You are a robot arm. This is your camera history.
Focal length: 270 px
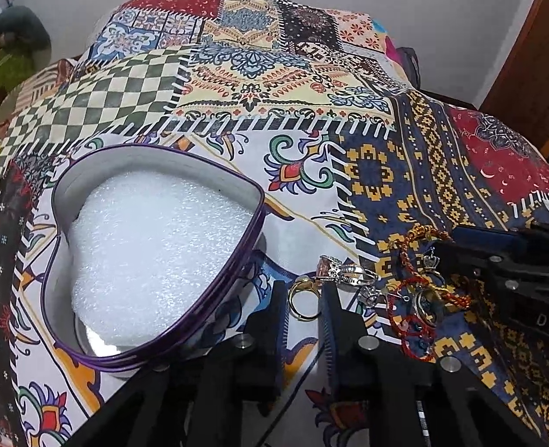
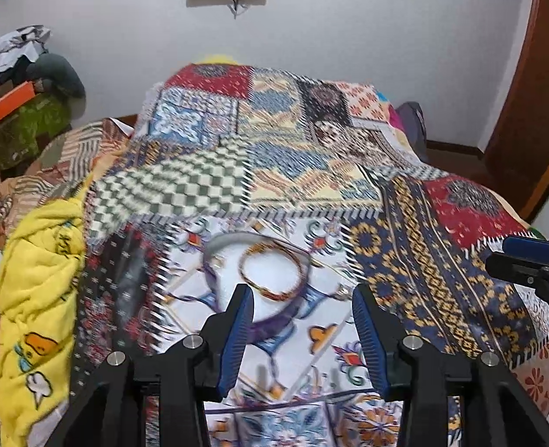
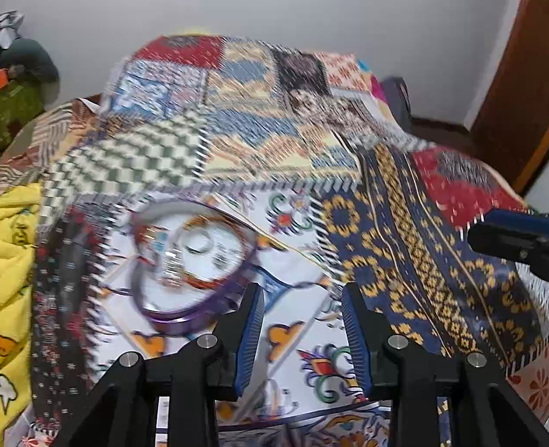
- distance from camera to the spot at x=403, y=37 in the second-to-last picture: 118.2 cm
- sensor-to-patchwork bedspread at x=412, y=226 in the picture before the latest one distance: 32.4 cm
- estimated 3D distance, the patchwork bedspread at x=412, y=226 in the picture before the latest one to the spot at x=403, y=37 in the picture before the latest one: 151.8 cm
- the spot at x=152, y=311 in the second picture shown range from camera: 22.2 cm
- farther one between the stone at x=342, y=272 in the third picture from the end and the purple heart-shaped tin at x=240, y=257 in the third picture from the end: the stone
